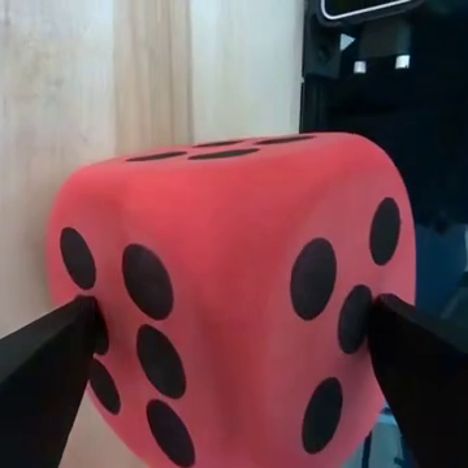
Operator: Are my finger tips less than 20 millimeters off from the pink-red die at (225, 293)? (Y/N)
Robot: N
